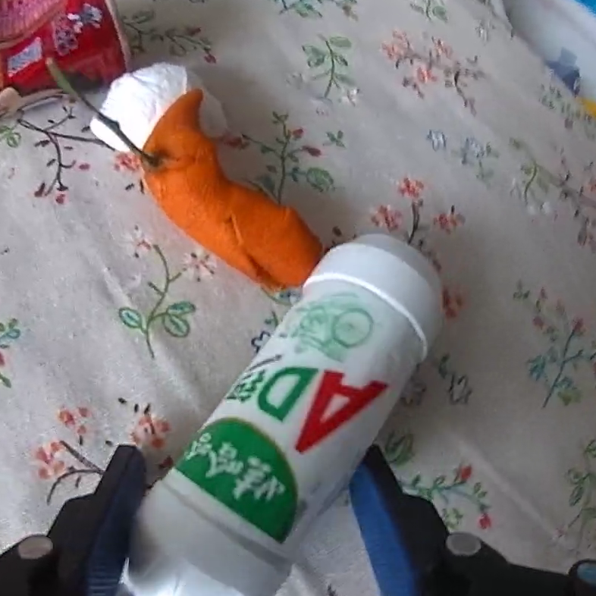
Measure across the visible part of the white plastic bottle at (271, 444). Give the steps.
Actual size ≈ 3.3 cm
Edges: (217, 406), (339, 492)
Size in pixels = √((339 − 217)² + (492 − 406)²) = 149 px
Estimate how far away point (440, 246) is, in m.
0.153
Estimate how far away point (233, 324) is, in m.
0.138
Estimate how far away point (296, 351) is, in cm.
10.4
